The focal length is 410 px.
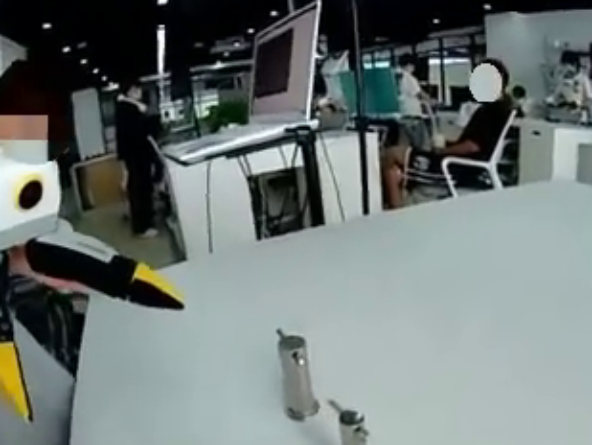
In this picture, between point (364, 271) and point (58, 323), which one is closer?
point (364, 271)

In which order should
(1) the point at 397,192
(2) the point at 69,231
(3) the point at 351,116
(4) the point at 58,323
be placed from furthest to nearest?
(1) the point at 397,192 → (3) the point at 351,116 → (4) the point at 58,323 → (2) the point at 69,231

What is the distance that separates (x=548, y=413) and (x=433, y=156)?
220.7cm

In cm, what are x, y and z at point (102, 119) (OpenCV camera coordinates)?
(-263.7, -150.4, 505.3)

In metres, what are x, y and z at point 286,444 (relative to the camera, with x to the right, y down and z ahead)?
(-0.008, 0.155, 0.257)

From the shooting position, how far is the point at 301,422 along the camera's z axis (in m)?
0.276

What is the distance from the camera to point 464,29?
17.812 ft

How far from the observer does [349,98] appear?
2.083m

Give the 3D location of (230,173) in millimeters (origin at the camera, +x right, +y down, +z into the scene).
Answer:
(-337, -260, 2101)

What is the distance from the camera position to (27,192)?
0.237m

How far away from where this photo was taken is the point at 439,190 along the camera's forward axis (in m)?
2.304

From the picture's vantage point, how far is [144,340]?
0.422 metres

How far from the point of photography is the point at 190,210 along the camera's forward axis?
84.33 inches

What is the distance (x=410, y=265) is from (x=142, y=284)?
354 mm

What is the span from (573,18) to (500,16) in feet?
3.902

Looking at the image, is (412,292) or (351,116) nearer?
(412,292)

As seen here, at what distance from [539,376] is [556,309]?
0.128 metres

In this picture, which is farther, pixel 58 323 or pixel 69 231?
pixel 58 323

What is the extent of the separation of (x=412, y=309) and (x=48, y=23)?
17.101 ft

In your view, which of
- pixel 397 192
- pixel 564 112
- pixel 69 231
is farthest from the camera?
pixel 564 112

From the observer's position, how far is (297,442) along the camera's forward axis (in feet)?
0.843

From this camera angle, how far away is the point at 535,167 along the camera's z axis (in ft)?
10.310

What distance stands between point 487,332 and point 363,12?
1948mm
